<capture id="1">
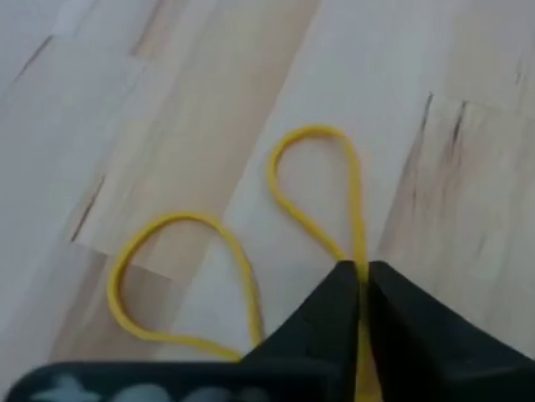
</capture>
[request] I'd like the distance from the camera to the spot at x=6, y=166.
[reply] 11.6 centimeters
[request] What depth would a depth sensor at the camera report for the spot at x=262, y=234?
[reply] 9.7 centimeters
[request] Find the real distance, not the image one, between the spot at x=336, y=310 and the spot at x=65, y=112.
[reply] 8.7 centimeters
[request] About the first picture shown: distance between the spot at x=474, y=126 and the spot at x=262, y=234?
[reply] 5.5 centimeters
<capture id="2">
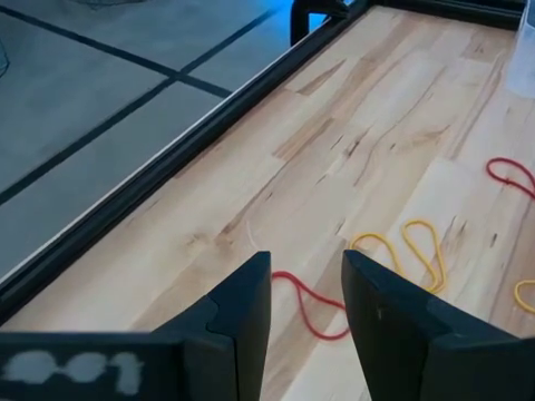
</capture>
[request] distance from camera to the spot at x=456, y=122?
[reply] 41.6 centimeters
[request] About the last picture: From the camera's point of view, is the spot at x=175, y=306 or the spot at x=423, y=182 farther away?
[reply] the spot at x=423, y=182
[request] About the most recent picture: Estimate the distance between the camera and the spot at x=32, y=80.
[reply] 226.9 centimeters
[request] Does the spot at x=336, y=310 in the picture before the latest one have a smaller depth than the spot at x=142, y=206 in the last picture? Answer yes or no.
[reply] yes
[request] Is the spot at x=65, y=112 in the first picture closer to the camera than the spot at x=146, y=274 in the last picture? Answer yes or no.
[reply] yes
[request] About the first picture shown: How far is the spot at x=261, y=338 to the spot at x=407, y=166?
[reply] 5.0 centimeters
